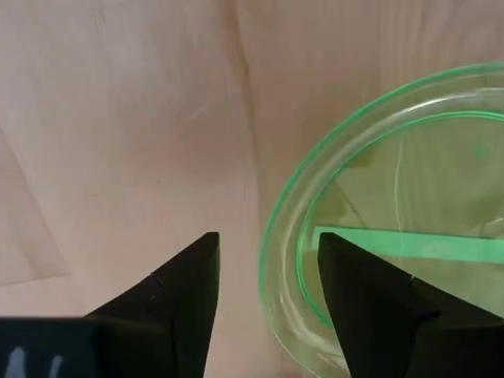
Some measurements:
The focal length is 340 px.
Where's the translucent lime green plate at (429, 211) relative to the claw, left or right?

right

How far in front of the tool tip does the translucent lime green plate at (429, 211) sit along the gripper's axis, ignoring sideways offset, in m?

around 0.036m

